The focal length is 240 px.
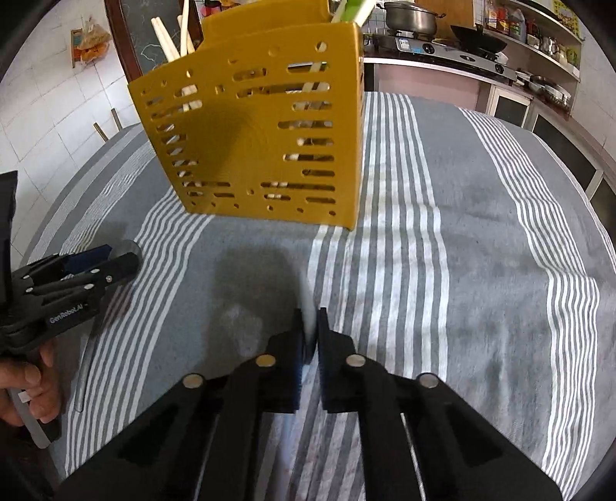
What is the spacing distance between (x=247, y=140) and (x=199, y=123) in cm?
3.5

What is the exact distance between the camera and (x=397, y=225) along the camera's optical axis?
0.16 m

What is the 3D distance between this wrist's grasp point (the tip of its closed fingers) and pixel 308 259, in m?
0.04

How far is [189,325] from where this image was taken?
0.13 meters

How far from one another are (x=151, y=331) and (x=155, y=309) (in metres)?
0.02

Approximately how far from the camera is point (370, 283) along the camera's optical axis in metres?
0.14

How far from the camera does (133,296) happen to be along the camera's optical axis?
149mm

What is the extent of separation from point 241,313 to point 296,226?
0.07m

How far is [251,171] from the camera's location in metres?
0.14

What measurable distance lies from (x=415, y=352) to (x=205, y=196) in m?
0.18

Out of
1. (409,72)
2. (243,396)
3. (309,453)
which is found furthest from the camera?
(409,72)

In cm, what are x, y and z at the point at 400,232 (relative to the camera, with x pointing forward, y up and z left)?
(15.3, 1.4, -6.3)

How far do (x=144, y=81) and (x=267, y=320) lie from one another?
174mm

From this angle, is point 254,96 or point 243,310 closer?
point 254,96

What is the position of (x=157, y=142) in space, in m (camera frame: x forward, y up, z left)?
(0.135, 0.082, 0.111)

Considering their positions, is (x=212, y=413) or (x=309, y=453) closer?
(x=212, y=413)

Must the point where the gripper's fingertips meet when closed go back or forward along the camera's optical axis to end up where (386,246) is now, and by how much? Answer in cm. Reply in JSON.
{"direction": "forward", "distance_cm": 1.9}

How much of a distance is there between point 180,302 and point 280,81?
14.7 cm

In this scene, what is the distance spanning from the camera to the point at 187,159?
5.73 inches

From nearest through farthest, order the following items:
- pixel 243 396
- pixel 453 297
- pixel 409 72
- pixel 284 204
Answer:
pixel 243 396, pixel 453 297, pixel 284 204, pixel 409 72

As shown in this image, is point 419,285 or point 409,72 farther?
point 409,72

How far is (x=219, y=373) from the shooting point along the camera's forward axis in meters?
0.12

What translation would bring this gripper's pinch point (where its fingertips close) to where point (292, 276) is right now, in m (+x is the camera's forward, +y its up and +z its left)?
(0.017, 0.023, 0.011)

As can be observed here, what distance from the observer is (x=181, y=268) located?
0.16 m

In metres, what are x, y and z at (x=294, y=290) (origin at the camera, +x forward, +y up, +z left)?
(0.141, -0.022, 0.008)

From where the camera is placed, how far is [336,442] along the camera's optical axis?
89 millimetres

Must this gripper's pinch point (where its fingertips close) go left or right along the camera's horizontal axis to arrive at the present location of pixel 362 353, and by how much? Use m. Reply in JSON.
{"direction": "right", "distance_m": 0.027}
